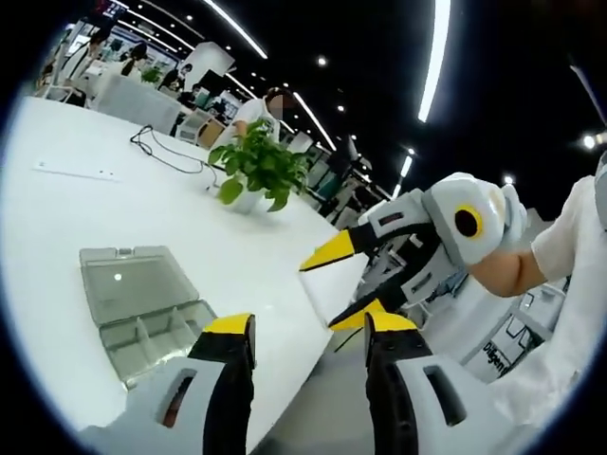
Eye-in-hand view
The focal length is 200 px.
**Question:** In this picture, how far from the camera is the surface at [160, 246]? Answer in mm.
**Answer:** 257

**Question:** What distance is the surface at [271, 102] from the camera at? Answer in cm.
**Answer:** 138.5

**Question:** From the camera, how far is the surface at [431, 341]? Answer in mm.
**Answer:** 1696

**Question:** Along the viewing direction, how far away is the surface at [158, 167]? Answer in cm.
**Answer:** 50.2

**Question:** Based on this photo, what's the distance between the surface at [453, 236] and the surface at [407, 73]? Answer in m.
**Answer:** 3.289

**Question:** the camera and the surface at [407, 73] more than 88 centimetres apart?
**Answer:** Yes

